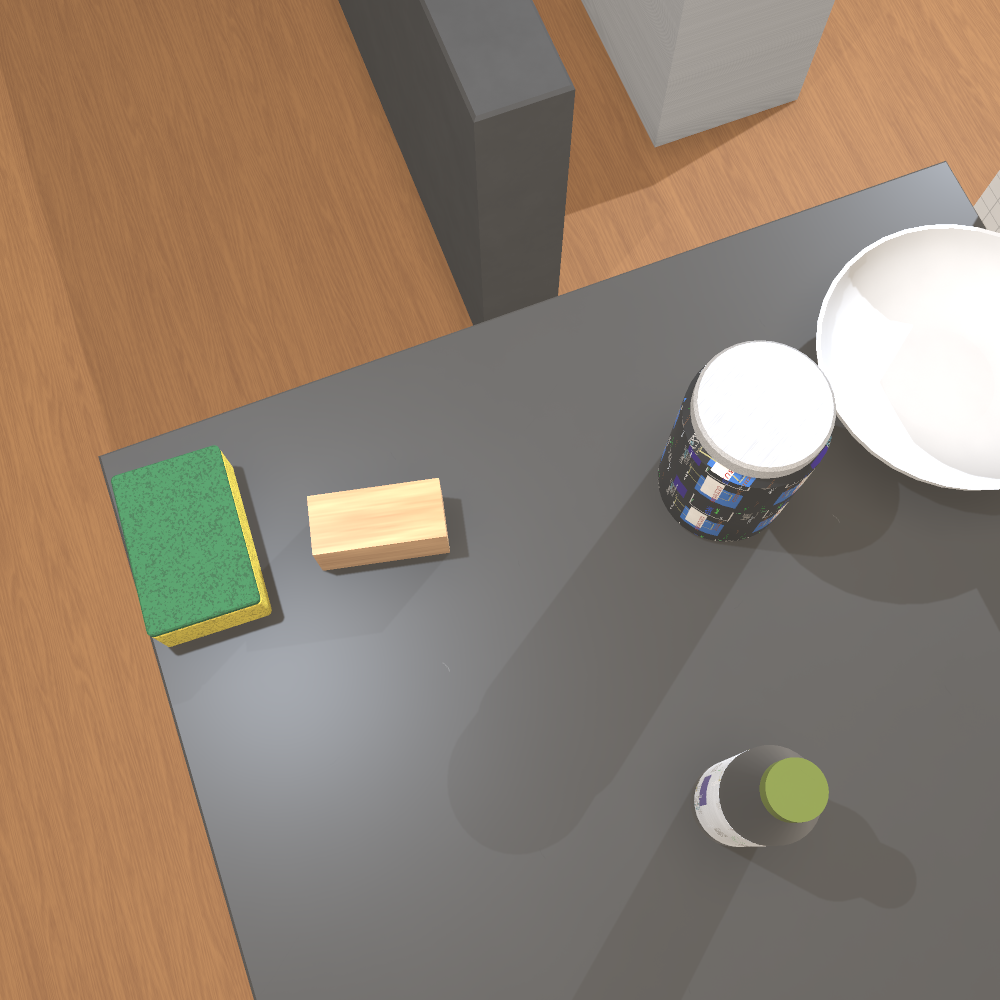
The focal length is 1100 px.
Operator: which is nearer, the bottle at column 759, row 798 or the sponge at column 190, row 546
Robot: The bottle.
Operator: which is nearer, the bowl at column 920, row 353 or the jar at column 745, row 439
Robot: The jar.
Operator: which is nearer, the spot at column 843, row 959 or the spot at column 996, row 226
Robot: The spot at column 843, row 959.
Operator: which is nearer, the spot at column 968, row 270 or the spot at column 685, row 409
Robot: The spot at column 685, row 409.
